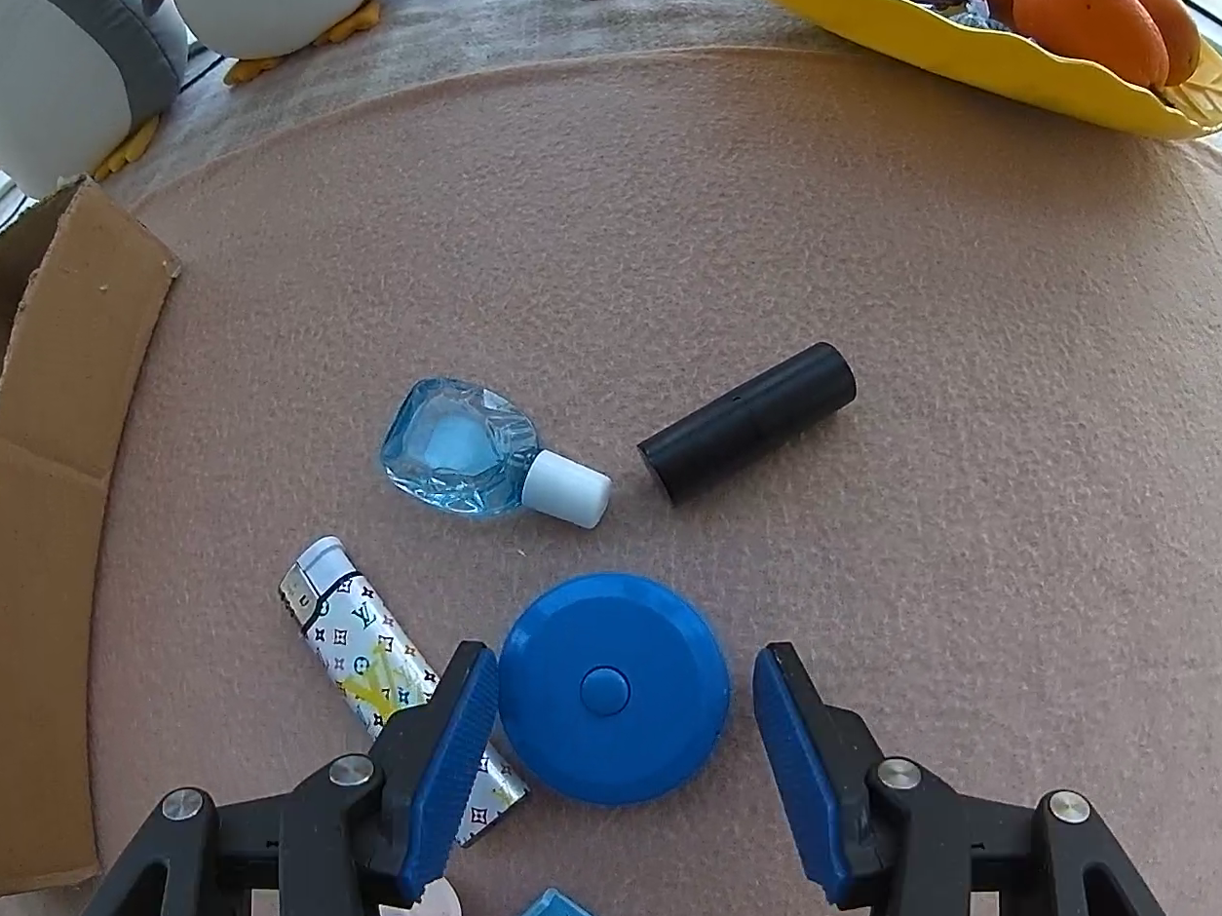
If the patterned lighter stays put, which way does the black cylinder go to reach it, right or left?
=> left
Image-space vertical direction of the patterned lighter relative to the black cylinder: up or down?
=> down
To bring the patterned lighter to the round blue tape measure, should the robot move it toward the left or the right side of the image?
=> right
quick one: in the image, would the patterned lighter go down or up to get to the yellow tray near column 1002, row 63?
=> up
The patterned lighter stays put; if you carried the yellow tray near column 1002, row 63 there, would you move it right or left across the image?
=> left
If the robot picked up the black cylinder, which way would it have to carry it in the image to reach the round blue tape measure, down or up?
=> down
